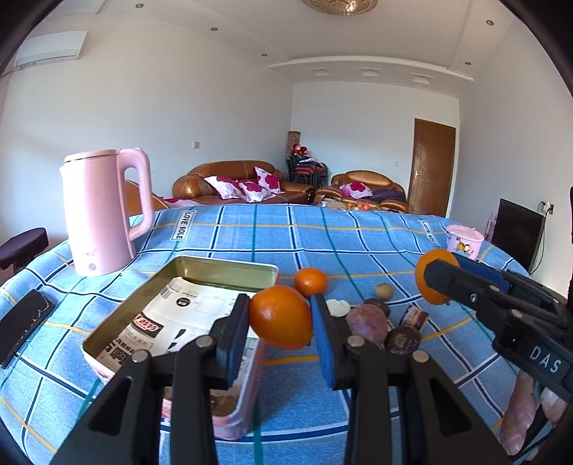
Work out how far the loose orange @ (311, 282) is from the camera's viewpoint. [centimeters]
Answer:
Close to 28.2 cm.
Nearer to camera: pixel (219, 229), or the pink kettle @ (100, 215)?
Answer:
The pink kettle @ (100, 215) is nearer.
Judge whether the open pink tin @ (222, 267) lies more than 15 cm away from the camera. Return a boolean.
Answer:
True
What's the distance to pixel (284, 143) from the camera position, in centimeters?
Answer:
Around 419.1 cm.
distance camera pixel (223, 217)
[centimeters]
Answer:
Maybe 46.6 cm.
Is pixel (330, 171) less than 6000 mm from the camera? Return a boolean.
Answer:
True
